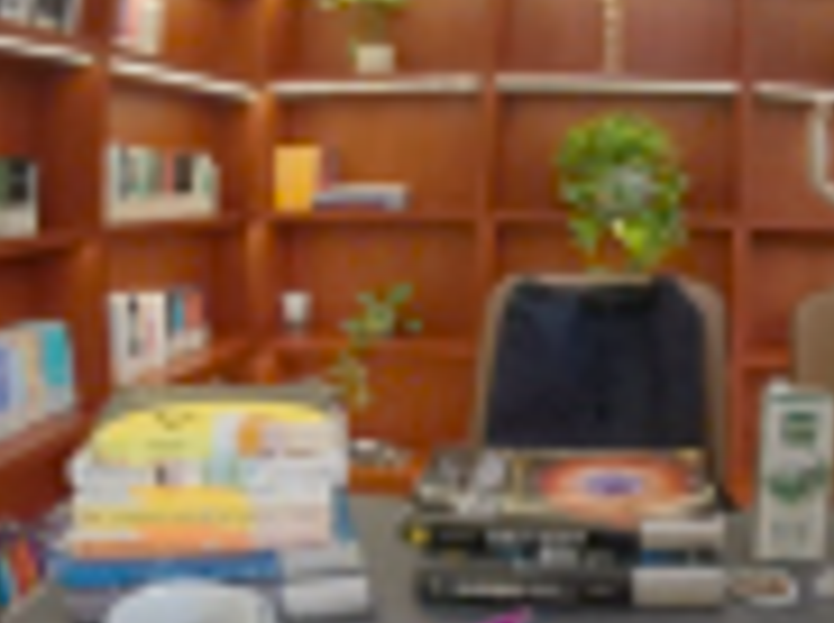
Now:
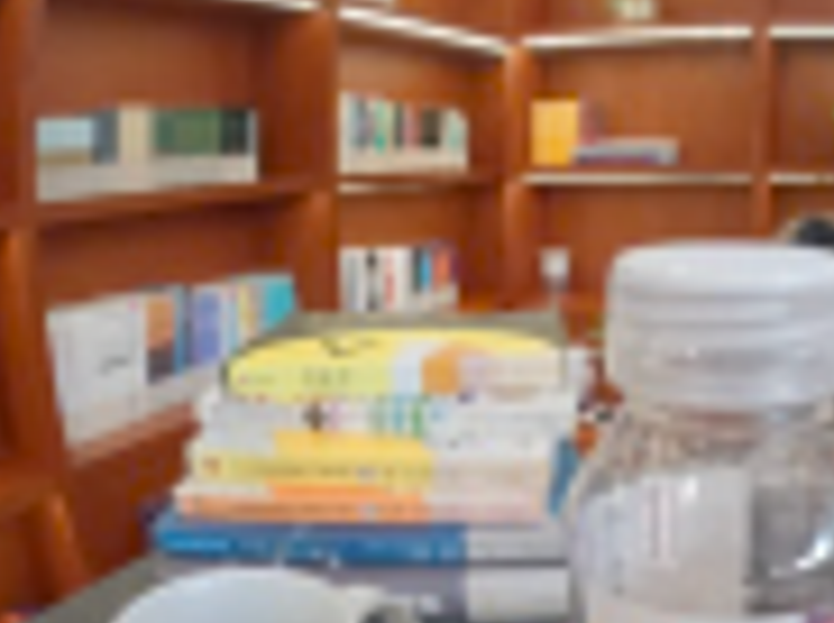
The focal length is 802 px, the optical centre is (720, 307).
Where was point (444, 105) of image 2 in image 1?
[196, 151]
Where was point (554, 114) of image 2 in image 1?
[296, 160]
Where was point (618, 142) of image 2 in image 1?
[353, 187]
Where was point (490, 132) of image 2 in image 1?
[235, 177]
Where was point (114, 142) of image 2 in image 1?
out of view
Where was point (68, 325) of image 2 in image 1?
out of view
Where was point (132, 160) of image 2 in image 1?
out of view
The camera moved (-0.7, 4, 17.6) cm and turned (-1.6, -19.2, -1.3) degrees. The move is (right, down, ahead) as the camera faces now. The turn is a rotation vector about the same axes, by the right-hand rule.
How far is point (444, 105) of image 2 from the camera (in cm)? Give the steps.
In image 1: (196, 151)
Lens distortion: too large to triangulate
Depth by eye ~ 240.6 cm
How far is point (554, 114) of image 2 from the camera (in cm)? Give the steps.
In image 1: (296, 160)
Lens distortion: too large to triangulate
Depth by eye ~ 251.1 cm
